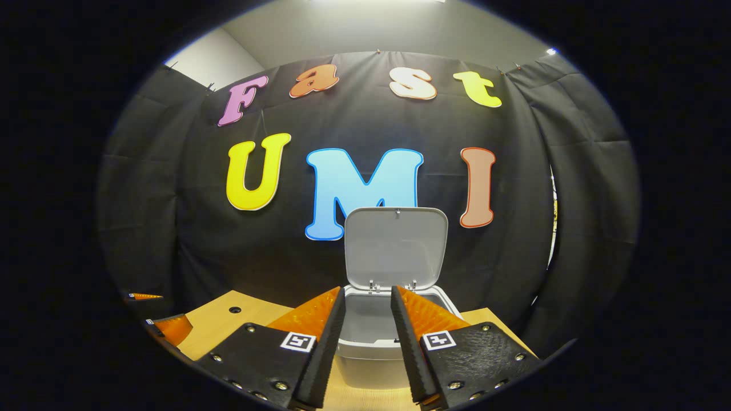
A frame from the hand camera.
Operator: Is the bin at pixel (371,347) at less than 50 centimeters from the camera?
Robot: yes
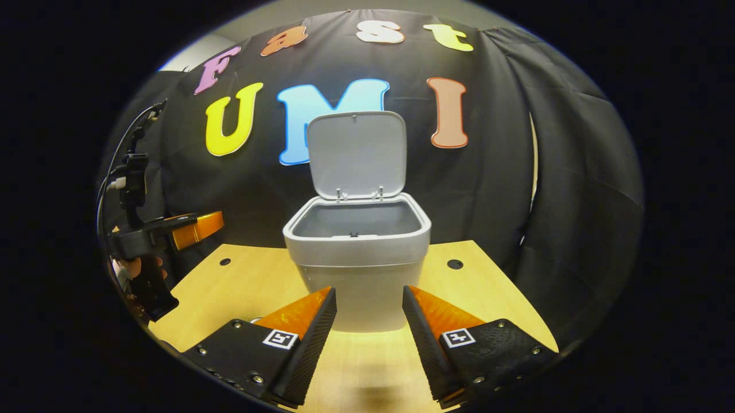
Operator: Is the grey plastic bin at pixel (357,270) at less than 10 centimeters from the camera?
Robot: no
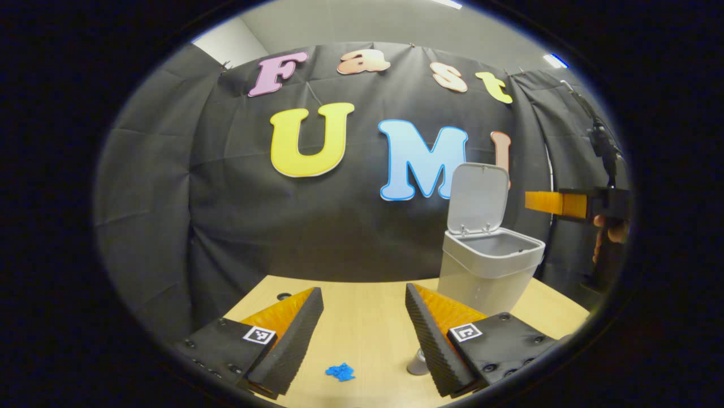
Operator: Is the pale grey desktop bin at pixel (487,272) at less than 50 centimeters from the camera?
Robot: yes
